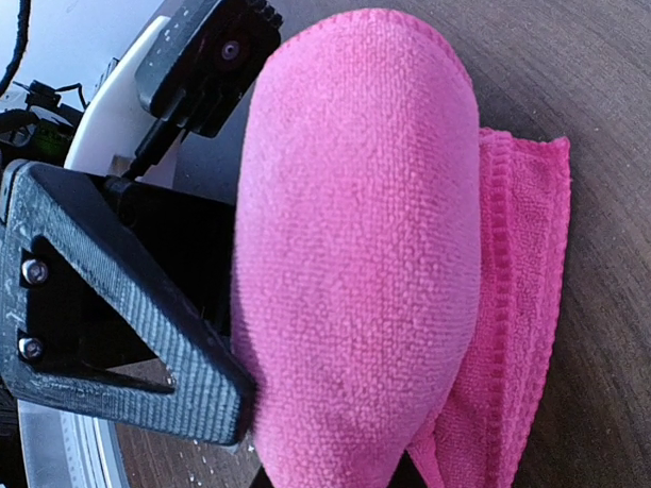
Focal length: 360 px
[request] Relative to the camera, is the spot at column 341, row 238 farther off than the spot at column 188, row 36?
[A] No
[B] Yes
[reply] A
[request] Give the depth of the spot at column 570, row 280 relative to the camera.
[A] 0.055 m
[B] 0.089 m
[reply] B
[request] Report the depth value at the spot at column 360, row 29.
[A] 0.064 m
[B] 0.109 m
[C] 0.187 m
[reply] A
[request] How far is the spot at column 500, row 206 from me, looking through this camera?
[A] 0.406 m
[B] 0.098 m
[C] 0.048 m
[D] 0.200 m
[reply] B
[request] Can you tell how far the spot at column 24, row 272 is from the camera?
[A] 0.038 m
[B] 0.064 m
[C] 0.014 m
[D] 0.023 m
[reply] B
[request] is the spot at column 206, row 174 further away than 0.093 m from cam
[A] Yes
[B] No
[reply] A
